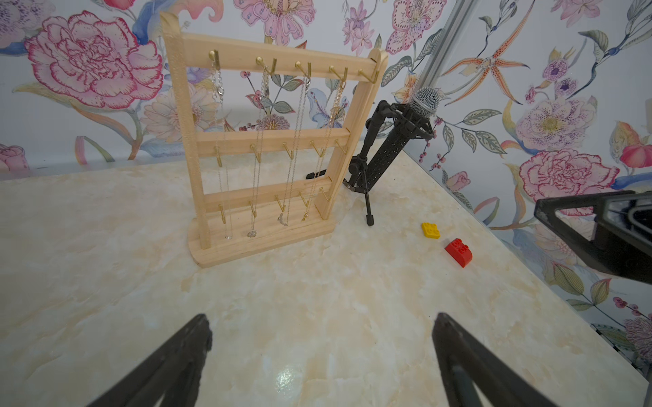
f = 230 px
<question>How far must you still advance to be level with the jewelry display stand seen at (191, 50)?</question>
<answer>roughly 5.9 in</answer>
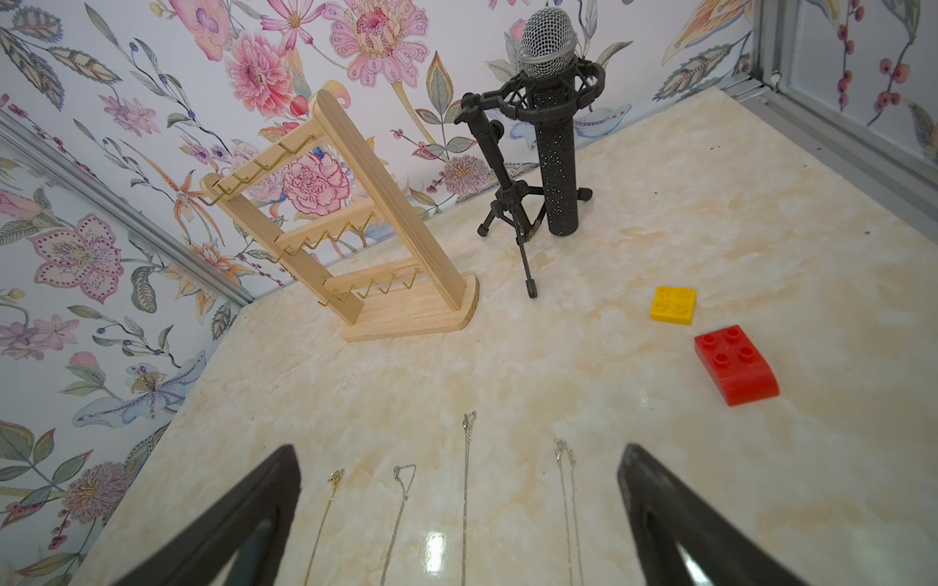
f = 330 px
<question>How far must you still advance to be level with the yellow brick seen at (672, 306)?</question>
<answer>roughly 7.8 in</answer>
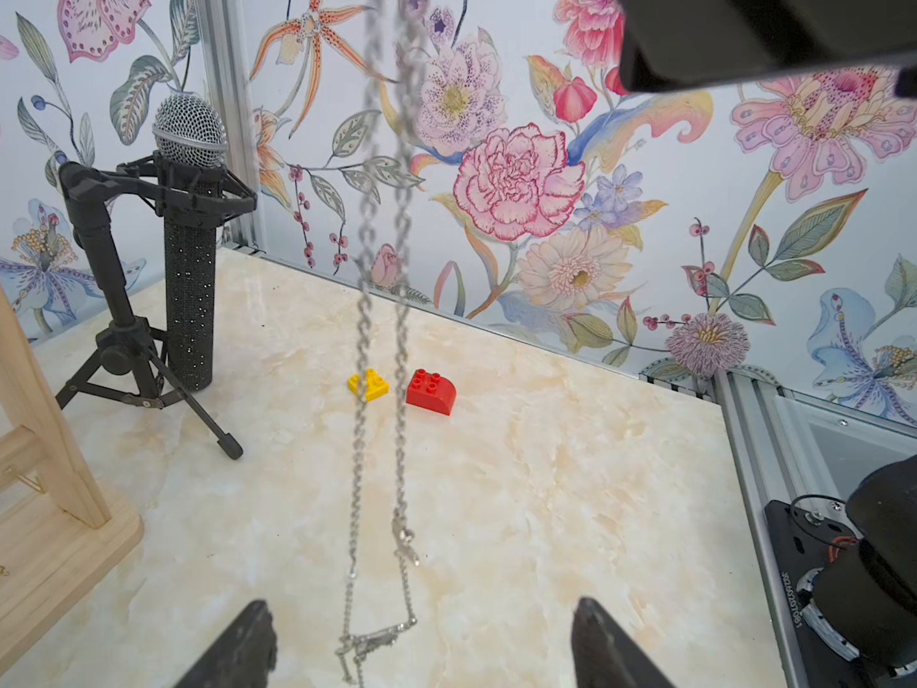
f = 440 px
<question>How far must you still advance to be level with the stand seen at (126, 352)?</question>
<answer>roughly 9.7 in</answer>
